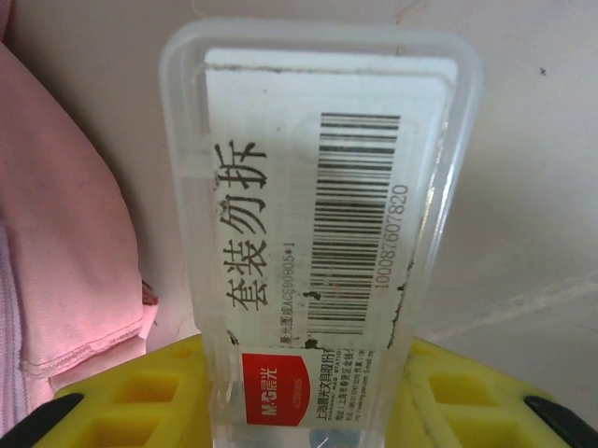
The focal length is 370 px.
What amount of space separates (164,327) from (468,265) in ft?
0.53

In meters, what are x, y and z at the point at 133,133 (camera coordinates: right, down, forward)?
(-0.077, -0.043, 0.172)

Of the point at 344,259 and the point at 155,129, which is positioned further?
the point at 155,129

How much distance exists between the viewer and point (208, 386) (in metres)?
0.07

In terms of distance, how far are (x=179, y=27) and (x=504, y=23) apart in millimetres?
114

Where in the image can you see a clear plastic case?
[318,224]

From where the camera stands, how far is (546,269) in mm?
113

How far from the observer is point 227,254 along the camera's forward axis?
2.44 inches

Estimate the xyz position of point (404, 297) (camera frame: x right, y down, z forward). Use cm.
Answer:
(1.8, 1.2, 6.2)

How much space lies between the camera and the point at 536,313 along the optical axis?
118 mm

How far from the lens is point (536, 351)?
12.2cm

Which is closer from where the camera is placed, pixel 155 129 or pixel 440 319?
pixel 440 319

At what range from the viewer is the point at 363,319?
0.07m

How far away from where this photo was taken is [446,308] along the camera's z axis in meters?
0.13

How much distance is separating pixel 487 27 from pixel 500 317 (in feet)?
0.30

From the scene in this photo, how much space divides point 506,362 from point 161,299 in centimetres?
16.5

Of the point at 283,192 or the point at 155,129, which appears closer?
the point at 283,192

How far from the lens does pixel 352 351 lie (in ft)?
0.22
